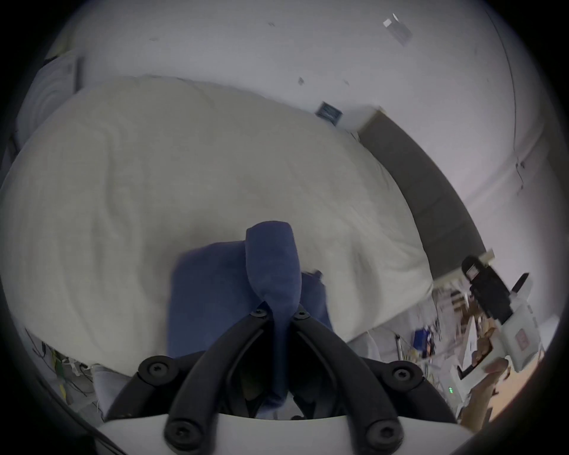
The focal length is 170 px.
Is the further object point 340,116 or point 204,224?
point 340,116

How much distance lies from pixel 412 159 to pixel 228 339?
40.74 inches

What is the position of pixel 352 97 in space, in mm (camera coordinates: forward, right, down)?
(891, 476, -924)

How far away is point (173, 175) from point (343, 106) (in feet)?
3.956

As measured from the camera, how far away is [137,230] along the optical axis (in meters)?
0.204

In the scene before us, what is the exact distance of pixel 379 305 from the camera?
0.374m

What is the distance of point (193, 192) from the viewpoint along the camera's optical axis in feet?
0.942

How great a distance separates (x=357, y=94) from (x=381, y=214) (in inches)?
37.07

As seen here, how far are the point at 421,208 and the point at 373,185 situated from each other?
27.9 cm

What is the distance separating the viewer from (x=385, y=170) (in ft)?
2.740

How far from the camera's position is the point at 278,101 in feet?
2.647

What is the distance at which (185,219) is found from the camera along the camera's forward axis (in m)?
0.256

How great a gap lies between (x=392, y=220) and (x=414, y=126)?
1.273 meters

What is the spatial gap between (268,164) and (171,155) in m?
0.246

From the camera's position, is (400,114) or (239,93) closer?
(239,93)

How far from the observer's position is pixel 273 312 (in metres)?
0.096

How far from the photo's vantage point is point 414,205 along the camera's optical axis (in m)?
0.676

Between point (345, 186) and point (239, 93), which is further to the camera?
point (239, 93)

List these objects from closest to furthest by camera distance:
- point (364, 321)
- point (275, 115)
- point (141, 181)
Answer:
point (141, 181) → point (364, 321) → point (275, 115)

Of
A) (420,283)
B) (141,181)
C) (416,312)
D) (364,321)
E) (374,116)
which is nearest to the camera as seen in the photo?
(141,181)

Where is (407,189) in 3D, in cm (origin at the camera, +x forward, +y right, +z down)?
(71.8, 63.7, -20.5)

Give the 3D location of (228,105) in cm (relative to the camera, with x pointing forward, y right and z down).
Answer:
(52.9, -22.4, -48.9)

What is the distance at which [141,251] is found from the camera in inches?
7.66
